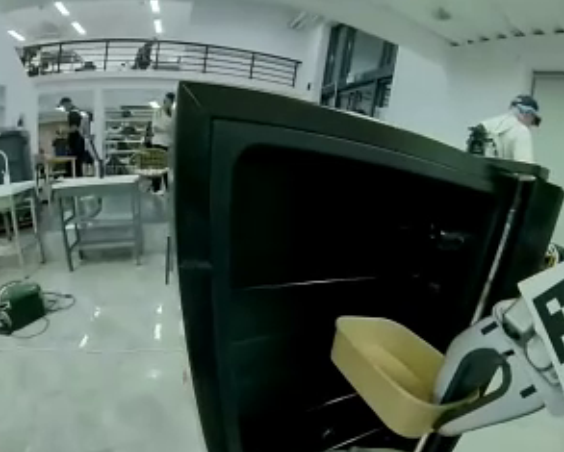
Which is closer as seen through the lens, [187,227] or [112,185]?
[187,227]

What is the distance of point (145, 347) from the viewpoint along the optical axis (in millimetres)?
1571

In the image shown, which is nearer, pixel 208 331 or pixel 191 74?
pixel 208 331

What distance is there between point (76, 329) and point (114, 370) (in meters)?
0.576

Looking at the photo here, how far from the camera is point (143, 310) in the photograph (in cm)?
198.1

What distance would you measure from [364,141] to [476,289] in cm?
27.2

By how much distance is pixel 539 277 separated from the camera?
15.1cm

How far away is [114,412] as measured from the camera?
3.536 feet

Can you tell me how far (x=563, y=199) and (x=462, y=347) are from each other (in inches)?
9.36

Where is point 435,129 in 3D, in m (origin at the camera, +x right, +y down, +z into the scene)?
(2.035, -1.431, 3.725)

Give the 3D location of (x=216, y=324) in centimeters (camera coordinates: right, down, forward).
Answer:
(-5.0, 6.9, 20.6)

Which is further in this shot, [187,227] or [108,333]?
[108,333]

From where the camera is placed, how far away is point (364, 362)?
241 millimetres

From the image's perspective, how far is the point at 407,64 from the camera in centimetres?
422.4

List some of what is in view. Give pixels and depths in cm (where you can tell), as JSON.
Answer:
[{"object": "beige plastic container", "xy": [387, 372]}, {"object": "black mini fridge", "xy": [312, 295], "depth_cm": 36.6}]

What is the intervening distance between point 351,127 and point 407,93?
4854 millimetres

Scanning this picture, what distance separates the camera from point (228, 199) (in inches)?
7.57

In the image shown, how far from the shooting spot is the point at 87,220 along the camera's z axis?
9.331 ft
